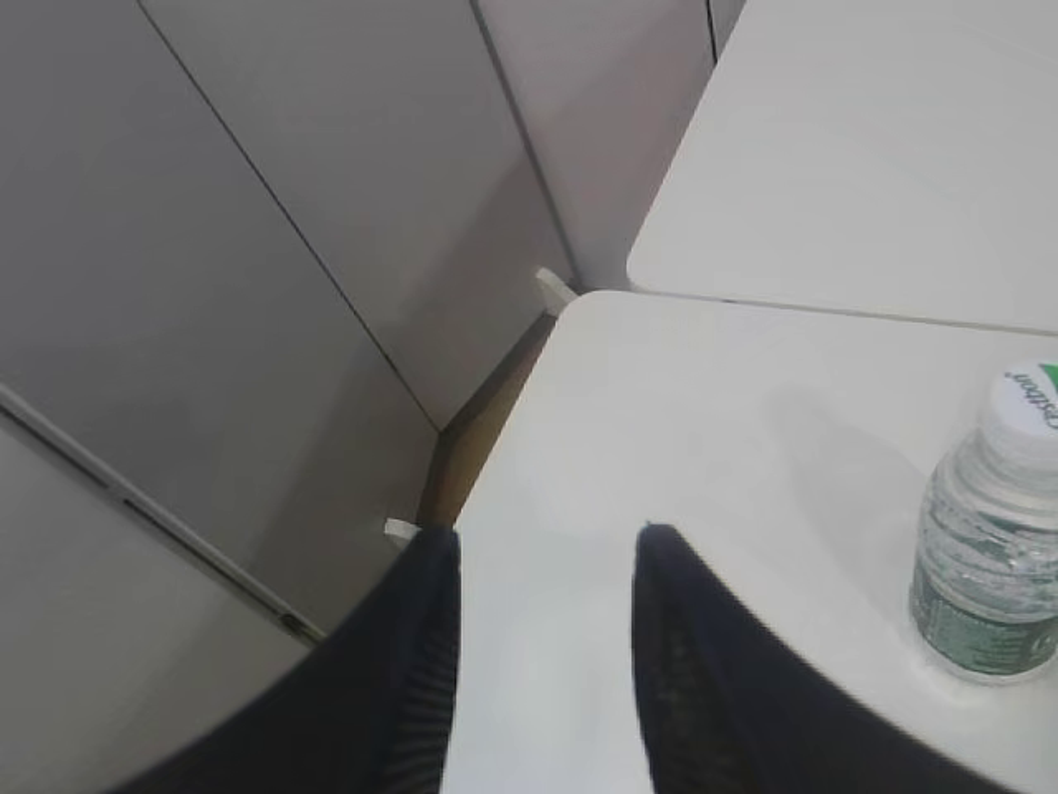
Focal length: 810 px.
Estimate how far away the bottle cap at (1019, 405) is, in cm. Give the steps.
True size: about 3.1 cm
Edges: (1019, 364), (1019, 465)
Apparent size = 465 - 364 = 101 px
Distance = focal length * true size / apparent size = 810 * 3.1 / 101 = 24.9 cm
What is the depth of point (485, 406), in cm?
146.5
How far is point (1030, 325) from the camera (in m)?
0.46
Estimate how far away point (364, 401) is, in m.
1.19
